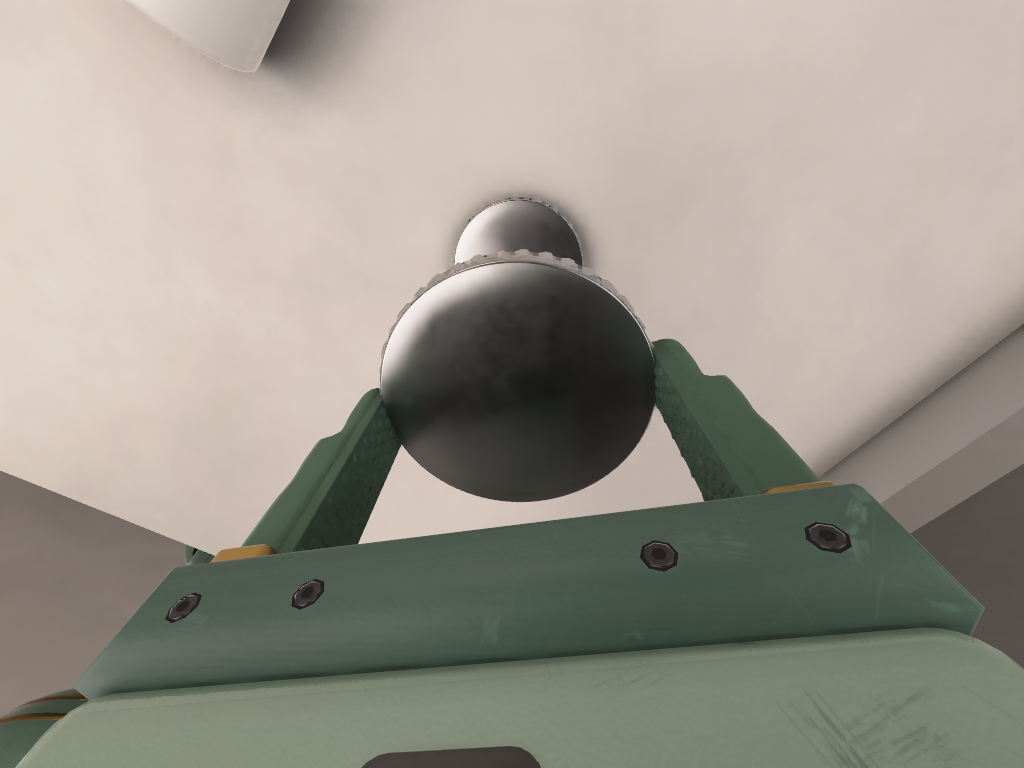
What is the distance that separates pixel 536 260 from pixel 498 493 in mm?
88

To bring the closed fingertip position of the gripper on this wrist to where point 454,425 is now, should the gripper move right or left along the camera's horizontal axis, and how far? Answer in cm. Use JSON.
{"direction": "left", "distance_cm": 2.3}

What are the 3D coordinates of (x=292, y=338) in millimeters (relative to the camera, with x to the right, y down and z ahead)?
(-179, -37, 346)

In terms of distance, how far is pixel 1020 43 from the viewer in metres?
0.243

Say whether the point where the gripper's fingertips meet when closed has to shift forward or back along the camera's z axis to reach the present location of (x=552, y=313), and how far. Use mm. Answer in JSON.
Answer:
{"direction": "back", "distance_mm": 26}

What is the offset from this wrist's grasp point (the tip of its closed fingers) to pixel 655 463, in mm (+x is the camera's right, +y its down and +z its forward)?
(131, 72, 242)

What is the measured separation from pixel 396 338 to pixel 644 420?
3.38 inches

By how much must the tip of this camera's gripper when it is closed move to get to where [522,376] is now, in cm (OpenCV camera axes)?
(0.1, -0.4, -1.6)

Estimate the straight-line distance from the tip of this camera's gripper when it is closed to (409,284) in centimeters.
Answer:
20.2

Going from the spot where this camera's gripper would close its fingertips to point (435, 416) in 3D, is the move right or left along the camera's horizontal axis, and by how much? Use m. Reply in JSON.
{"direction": "left", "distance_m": 0.029}

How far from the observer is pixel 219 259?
0.317m

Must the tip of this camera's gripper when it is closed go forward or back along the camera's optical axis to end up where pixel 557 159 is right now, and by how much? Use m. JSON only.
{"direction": "forward", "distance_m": 0.126}

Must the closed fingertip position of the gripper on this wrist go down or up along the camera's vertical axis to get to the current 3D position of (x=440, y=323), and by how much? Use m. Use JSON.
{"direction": "up", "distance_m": 0.020}

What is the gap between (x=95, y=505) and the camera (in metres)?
0.444

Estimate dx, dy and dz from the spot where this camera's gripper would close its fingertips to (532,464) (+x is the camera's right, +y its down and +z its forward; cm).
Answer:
(0.5, 2.8, 0.1)

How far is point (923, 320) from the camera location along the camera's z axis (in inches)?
12.68

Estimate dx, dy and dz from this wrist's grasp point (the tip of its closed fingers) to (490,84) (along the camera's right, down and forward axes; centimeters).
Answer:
(-1.6, -18.6, 10.7)

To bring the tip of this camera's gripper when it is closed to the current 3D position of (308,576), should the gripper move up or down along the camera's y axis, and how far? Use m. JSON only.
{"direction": "down", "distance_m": 0.028}

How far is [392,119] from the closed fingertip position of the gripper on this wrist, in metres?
0.222

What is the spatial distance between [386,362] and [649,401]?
8.7cm
